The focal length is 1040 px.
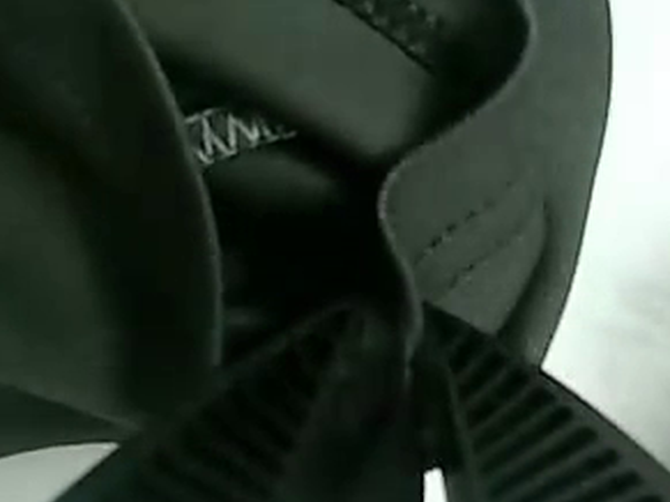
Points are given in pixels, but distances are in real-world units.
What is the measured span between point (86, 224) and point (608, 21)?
0.263 ft

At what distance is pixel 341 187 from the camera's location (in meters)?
0.146

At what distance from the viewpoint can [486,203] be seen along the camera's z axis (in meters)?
0.144

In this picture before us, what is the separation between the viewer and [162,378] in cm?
14.3

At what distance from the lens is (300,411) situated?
11.2 cm

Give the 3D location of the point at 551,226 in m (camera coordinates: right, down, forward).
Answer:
(0.032, -0.003, 0.150)

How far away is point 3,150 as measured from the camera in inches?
5.49

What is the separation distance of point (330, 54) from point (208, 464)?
63 millimetres

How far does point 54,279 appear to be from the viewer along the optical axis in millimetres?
141

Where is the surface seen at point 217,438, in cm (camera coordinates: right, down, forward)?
(-1.2, 1.9, 10.7)

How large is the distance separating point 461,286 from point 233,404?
0.144 ft

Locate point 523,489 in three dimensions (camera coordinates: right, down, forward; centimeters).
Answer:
(1.7, 2.2, 9.7)

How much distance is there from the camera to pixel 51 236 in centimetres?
14.1

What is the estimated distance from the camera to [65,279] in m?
0.141

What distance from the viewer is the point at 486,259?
5.74 inches

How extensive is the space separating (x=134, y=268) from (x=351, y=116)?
35mm

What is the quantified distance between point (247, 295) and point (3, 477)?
0.137ft
